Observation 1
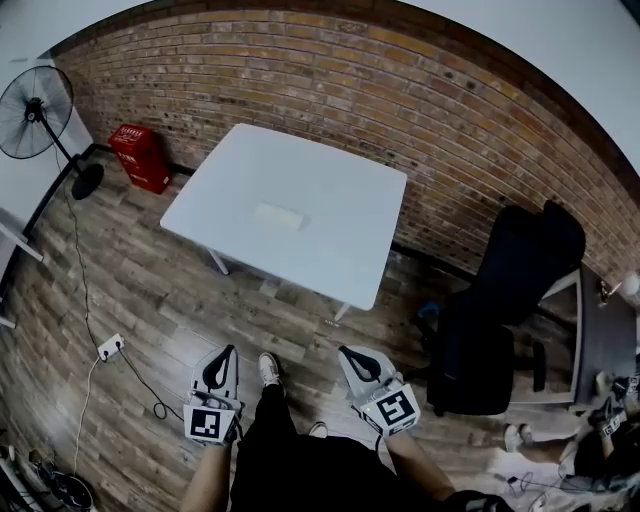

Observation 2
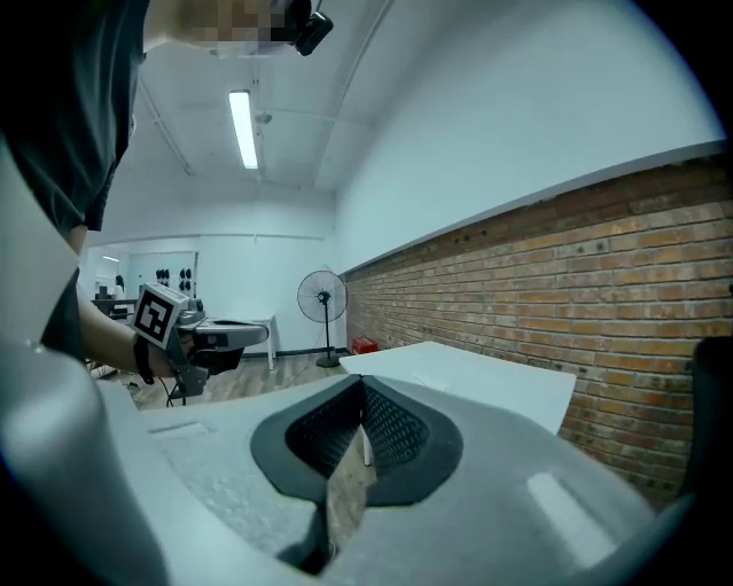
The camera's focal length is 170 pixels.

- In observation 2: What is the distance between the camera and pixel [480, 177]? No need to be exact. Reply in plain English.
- Judging by eye, pixel [480, 177] is 0.7 metres from the camera.
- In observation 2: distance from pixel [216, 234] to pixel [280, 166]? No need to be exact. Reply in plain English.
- The estimated distance from pixel [280, 166] to pixel [216, 234] is 1.6 metres.
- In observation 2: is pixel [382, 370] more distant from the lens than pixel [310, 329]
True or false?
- false
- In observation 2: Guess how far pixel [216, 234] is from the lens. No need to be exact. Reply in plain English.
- Seen from the camera, pixel [216, 234] lies at a depth of 2.4 metres.
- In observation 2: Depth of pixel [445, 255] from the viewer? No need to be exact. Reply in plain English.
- The range from the camera to pixel [445, 255] is 1.1 metres.
